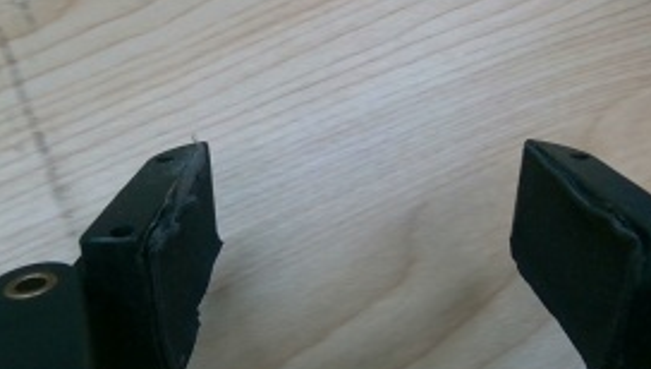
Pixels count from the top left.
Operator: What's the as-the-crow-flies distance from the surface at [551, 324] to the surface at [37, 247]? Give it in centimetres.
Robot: about 11.3 centimetres
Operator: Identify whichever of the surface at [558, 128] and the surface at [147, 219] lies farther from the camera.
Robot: the surface at [558, 128]
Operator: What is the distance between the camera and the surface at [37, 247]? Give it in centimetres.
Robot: about 11.3 centimetres
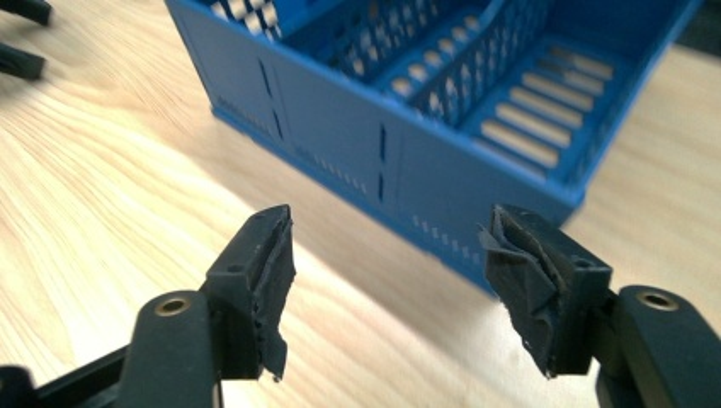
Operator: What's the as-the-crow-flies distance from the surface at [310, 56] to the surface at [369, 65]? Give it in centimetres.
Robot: about 5.7 centimetres
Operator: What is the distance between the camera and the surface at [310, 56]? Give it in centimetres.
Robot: about 26.5 centimetres
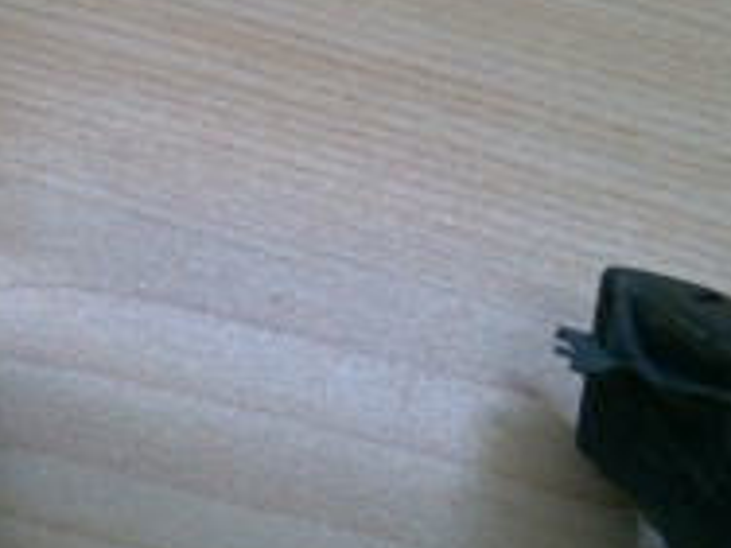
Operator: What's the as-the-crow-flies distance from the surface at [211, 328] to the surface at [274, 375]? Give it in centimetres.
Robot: about 1.0 centimetres
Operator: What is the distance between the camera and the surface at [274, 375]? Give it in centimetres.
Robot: about 11.1 centimetres
